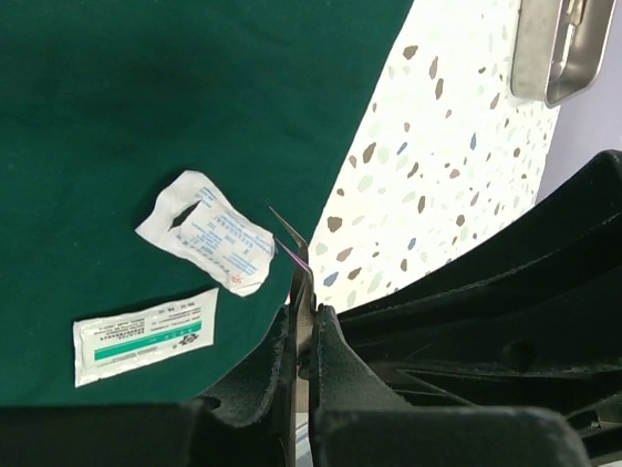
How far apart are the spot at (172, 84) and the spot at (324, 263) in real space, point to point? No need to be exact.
I get 20cm.
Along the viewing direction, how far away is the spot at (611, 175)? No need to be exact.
Somewhere near 11cm.
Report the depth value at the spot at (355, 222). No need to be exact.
40cm.
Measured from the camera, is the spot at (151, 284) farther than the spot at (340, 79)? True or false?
False
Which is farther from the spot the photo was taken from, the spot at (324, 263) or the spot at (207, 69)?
It would be the spot at (324, 263).
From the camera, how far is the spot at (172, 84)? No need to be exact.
Looks like 25cm.
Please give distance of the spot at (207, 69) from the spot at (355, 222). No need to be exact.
I get 20cm.
